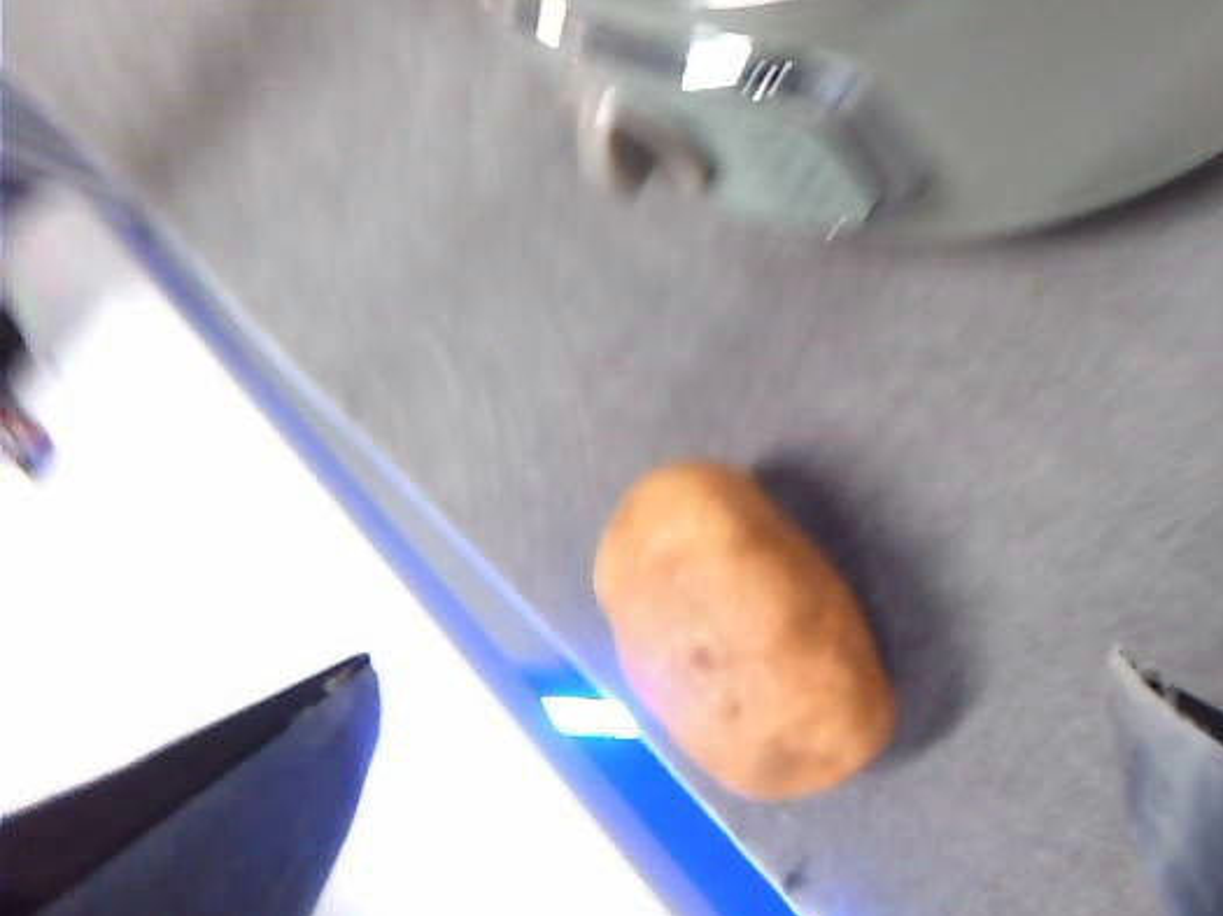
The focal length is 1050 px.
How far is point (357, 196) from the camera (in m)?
0.392
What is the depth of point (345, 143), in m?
0.399
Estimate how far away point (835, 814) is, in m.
0.291
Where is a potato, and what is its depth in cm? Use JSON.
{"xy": [741, 635], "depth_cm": 25.9}
